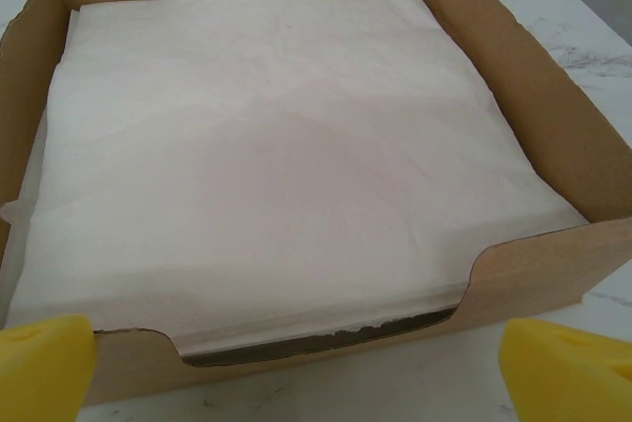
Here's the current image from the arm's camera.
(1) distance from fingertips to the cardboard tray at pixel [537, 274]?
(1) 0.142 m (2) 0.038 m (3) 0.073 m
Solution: 3
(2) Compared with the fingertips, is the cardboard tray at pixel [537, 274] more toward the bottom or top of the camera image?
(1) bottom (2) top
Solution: 2
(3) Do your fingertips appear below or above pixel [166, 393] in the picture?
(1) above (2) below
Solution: 1
